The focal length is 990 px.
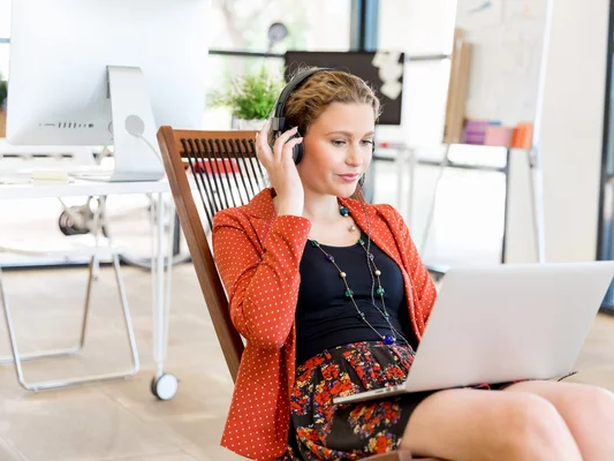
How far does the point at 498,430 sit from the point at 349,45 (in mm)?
5599

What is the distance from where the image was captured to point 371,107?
201cm

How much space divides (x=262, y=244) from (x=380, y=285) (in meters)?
0.26

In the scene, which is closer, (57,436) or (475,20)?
(57,436)

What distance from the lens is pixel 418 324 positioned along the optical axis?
2.07 meters

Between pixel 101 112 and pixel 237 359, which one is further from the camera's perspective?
pixel 101 112

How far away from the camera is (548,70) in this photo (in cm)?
525

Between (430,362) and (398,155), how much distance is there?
4635 millimetres

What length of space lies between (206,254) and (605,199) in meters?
3.40

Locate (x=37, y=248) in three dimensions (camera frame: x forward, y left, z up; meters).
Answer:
(3.48, 0.95, -0.06)

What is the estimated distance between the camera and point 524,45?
14.4 feet

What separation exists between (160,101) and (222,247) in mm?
1388

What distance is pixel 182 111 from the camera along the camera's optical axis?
10.7 ft

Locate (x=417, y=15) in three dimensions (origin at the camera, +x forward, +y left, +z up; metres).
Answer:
(6.28, -0.70, 1.37)

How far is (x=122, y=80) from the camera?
2.98 meters

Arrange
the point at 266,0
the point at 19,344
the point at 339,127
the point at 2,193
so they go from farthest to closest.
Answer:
the point at 266,0 > the point at 19,344 > the point at 2,193 > the point at 339,127

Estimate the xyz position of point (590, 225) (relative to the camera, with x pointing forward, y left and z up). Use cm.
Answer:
(512, -147, 3)

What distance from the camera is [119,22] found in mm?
3017

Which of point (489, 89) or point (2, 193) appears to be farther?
point (489, 89)

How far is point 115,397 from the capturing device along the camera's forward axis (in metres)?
3.51

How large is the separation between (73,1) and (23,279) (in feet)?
10.3

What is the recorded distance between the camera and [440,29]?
609 centimetres

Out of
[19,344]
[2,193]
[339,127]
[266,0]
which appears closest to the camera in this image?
[339,127]
